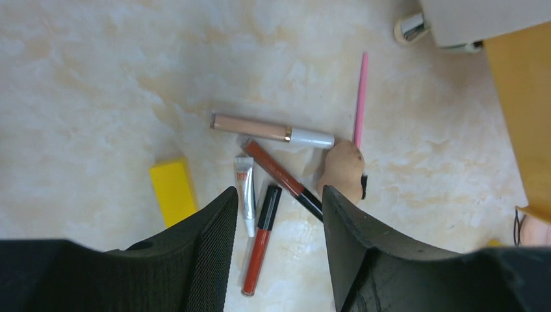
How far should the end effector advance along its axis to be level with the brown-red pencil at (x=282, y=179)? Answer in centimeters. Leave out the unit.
5.9

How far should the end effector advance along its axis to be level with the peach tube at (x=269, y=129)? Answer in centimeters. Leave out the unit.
8.4

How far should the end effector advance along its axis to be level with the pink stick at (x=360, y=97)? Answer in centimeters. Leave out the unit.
12.1

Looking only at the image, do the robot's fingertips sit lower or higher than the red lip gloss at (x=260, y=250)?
higher

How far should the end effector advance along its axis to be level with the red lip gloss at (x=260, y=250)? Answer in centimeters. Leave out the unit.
1.5

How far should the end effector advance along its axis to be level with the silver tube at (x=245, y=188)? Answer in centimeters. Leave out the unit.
5.0

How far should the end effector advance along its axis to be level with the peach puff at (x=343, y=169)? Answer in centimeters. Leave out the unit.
5.9

